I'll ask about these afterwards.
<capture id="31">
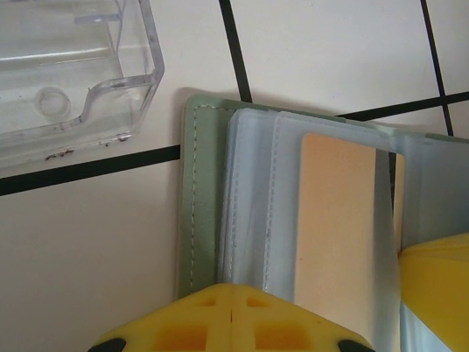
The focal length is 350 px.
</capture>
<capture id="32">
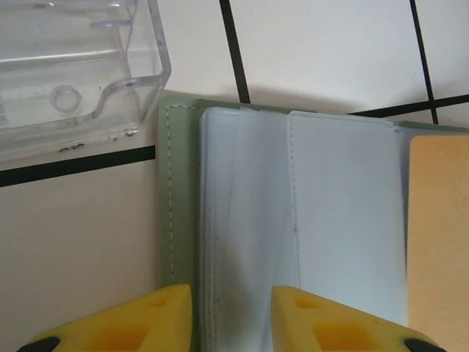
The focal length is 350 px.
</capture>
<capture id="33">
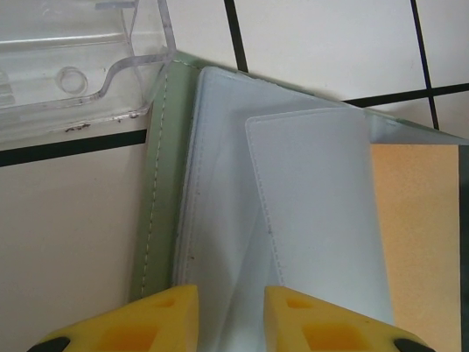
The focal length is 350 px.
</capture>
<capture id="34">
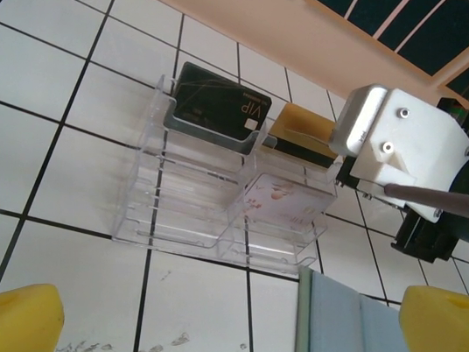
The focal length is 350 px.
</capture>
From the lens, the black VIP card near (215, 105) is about 11.4 inches away.
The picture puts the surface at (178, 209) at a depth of 13.0 inches.
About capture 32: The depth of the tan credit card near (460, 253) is 4.9 inches.
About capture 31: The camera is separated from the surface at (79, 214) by 3.3 inches.
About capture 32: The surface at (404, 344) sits 2.5 inches from the camera.
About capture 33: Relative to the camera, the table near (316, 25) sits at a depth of 5.3 inches.
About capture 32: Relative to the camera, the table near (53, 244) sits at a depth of 3.4 inches.
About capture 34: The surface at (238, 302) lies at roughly 12.2 inches from the camera.
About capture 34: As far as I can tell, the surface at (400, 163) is 7.3 inches from the camera.
